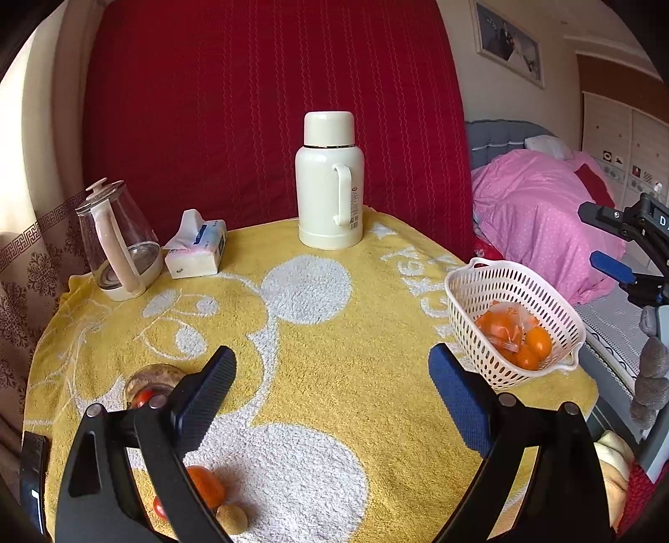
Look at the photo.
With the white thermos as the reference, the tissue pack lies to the left in the picture.
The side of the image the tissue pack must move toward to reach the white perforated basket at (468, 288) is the right.
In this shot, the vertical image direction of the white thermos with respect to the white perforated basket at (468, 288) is up.
